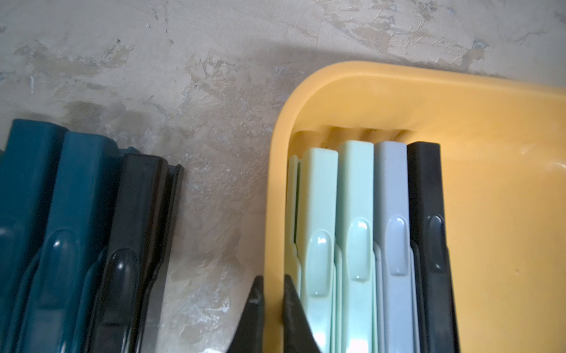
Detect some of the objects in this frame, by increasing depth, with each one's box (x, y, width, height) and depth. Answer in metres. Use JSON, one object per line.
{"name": "black plastic case", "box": [85, 154, 98, 199], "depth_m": 0.105}
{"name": "light blue plastic case", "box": [296, 148, 42, 205], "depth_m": 0.119}
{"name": "black plastic case", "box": [407, 142, 53, 211], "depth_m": 0.123}
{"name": "light blue plastic case", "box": [336, 141, 39, 212], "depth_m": 0.123}
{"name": "light blue plastic case", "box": [374, 141, 44, 212], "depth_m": 0.127}

